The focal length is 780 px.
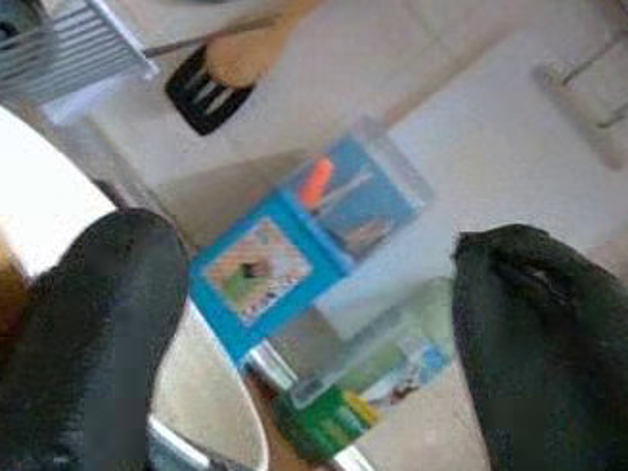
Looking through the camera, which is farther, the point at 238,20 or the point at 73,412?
the point at 238,20

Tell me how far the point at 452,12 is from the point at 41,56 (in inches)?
16.07

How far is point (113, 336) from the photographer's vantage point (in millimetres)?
73

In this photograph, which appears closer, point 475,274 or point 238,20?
point 475,274

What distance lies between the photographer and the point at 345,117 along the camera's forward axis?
2.566ft

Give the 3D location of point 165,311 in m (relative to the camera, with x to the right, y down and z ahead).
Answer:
(-0.019, 0.009, 0.095)

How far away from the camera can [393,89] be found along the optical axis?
0.777 m

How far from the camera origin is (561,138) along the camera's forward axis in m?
0.772

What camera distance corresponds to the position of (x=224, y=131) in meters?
0.796

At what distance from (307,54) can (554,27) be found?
0.242 m

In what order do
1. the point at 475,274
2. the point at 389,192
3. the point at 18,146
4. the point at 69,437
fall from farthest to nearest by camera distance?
the point at 389,192 → the point at 18,146 → the point at 475,274 → the point at 69,437

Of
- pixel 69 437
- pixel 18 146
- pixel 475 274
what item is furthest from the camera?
pixel 18 146

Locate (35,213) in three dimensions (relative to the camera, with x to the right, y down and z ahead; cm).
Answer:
(-11.8, -0.9, 31.9)

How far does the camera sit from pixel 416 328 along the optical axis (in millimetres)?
723

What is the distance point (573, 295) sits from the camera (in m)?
0.079

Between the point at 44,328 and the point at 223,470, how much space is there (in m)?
0.153

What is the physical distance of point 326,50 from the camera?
0.777 meters

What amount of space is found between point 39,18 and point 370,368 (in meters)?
0.413

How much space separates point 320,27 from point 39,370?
2.440ft

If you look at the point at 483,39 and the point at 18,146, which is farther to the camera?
the point at 483,39

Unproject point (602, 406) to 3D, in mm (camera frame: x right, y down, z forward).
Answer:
(25, 15, 70)

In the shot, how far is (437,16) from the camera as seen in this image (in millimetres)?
769
